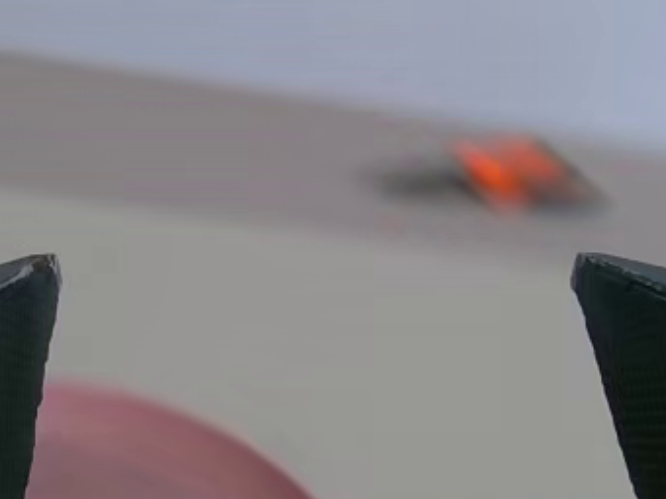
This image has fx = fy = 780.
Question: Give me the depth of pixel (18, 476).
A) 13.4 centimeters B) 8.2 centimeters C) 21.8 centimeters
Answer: B)

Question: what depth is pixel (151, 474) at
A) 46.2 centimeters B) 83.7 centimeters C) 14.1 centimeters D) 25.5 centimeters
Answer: D)

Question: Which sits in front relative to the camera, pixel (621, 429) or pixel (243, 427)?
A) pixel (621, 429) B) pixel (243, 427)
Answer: A)

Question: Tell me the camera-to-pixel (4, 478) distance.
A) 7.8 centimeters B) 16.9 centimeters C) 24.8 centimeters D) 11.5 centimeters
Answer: A)

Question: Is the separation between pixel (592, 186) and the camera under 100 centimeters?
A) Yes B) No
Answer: A)

